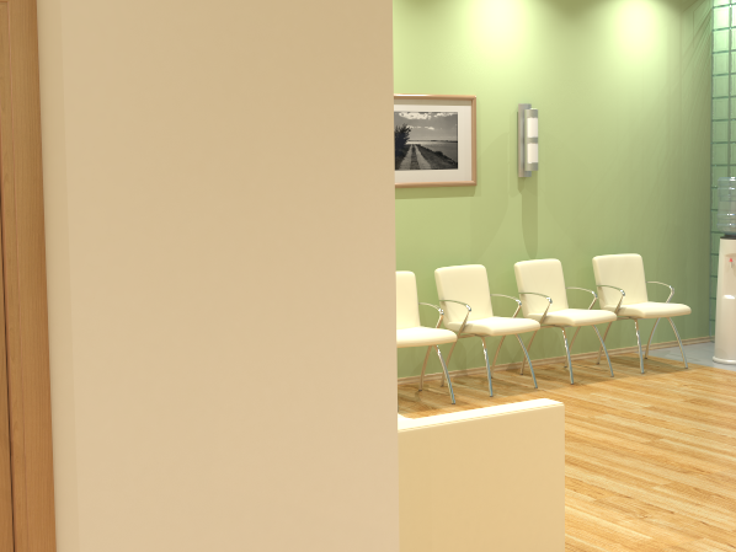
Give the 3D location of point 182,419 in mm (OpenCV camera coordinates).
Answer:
(-489, 380, 2875)

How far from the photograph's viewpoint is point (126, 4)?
8.87 ft

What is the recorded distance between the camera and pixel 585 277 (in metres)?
9.20

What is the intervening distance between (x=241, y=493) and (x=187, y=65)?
116 cm

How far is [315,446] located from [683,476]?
3.30 meters

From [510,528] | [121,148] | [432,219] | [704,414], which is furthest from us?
[432,219]

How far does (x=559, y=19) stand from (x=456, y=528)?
5862mm

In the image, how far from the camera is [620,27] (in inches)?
362

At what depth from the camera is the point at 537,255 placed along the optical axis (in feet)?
29.2

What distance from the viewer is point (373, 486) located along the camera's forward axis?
322 centimetres

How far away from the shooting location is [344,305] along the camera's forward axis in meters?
3.12

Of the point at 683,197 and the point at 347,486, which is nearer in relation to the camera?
the point at 347,486

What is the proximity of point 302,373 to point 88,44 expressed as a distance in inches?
41.9

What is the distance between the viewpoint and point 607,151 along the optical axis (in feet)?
30.3

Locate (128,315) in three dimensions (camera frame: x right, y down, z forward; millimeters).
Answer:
(-612, 101, 2771)

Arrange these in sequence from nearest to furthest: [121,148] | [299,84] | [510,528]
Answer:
[121,148] → [299,84] → [510,528]

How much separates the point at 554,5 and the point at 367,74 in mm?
6109

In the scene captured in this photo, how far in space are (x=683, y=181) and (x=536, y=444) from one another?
244 inches

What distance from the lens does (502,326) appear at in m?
7.82

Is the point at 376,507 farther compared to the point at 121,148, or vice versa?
the point at 376,507

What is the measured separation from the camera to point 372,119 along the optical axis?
312cm

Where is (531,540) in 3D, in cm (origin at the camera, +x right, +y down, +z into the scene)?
(61, 99, 414)

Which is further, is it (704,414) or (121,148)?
(704,414)
